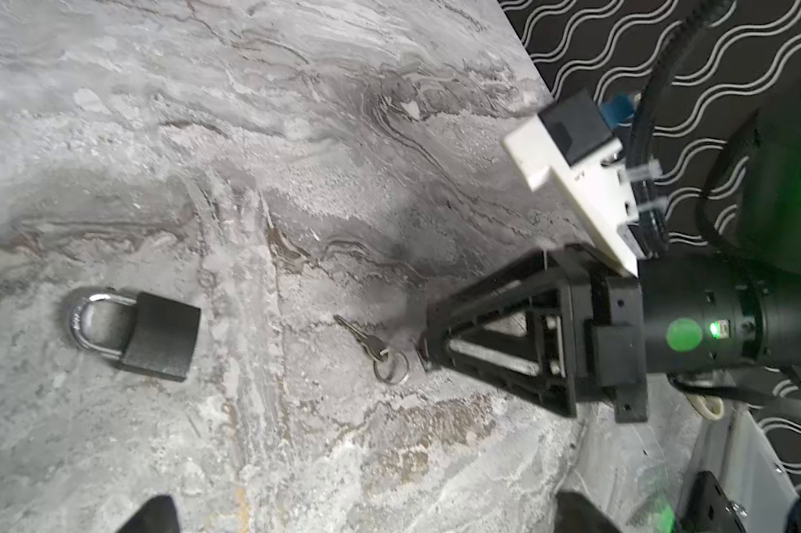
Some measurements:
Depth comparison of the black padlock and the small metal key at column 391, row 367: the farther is the small metal key.
